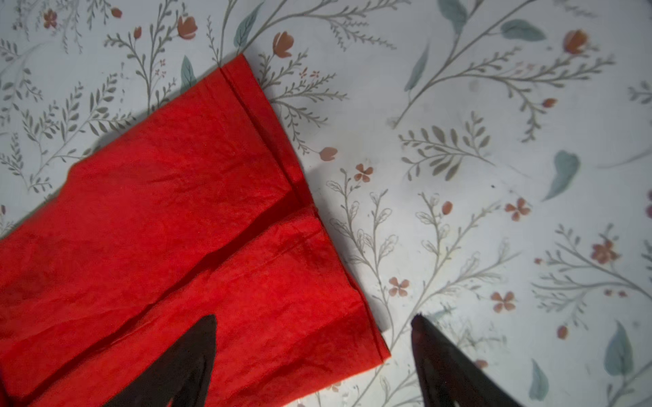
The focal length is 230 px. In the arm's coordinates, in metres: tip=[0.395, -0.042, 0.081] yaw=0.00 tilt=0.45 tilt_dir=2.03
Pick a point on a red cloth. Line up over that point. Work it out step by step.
Red cloth: at (180, 231)
Spot straight below the gripper: (330, 273)
Error right in the image ≈ -0.110 m
Error up in the image ≈ 0.023 m
Image right, in the arm's axes = (cos(yaw), sin(yaw)) = (cos(0.00), sin(0.00)) = (1.000, 0.000)
Image up, in the arm's axes = (-sin(yaw), cos(yaw)) = (0.000, 1.000)
Move = error right · image right + error up · image up = -0.110 · (1.000, 0.000) + 0.023 · (0.000, 1.000) = (-0.110, 0.023) m
New position = tip + move = (0.395, -0.042) + (-0.110, 0.023) = (0.285, -0.019) m
Length of the move = √((-0.110)² + 0.023²) = 0.112 m
Lined up already (within 0.02 m)? 0.112 ≥ 0.02, so no
